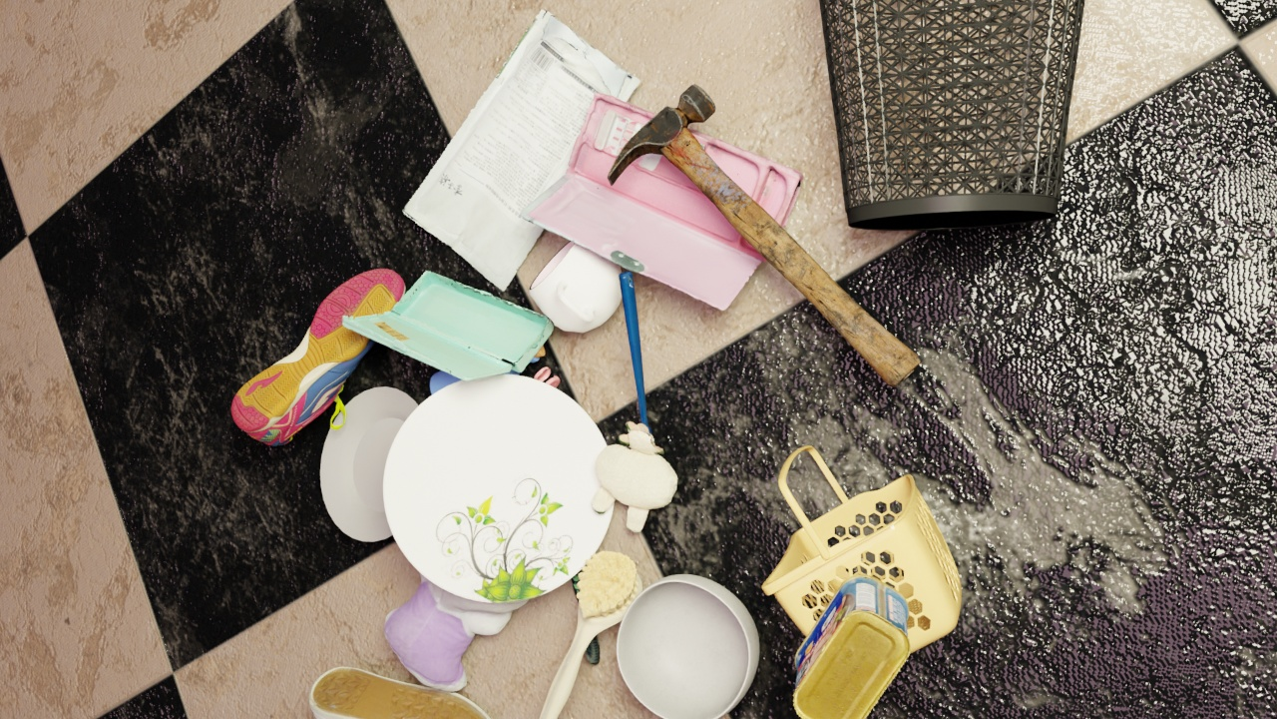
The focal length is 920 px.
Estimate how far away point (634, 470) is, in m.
0.883
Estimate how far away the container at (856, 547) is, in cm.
75.9
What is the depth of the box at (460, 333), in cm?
95.7
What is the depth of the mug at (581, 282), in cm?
90.7
